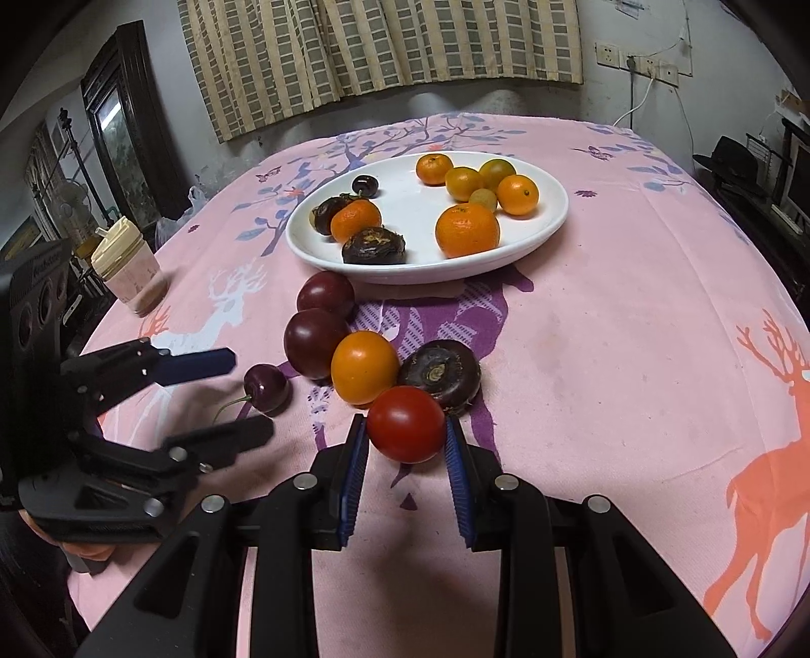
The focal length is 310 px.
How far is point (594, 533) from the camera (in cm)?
5.4
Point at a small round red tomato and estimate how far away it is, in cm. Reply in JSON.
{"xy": [406, 424], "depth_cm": 10.7}
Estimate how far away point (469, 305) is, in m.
0.199
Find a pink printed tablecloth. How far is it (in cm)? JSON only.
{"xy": [633, 324], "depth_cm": 16.0}
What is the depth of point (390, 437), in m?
0.108
